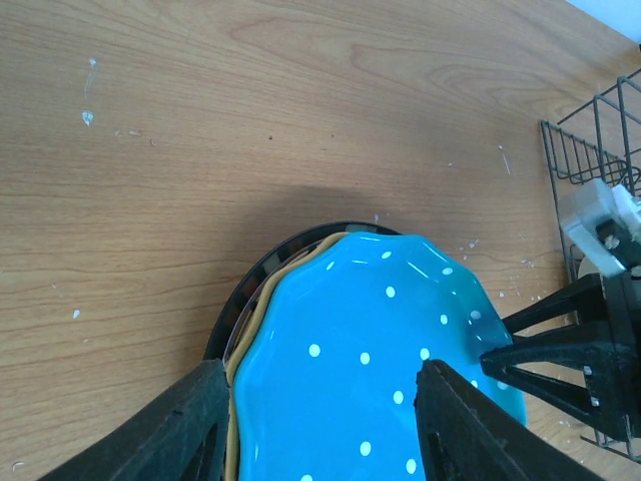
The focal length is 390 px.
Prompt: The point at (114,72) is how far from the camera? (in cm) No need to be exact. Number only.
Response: 23

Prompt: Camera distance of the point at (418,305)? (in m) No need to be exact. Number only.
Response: 0.26

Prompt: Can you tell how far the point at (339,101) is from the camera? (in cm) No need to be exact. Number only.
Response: 32

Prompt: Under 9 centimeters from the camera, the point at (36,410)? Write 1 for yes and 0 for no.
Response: 0

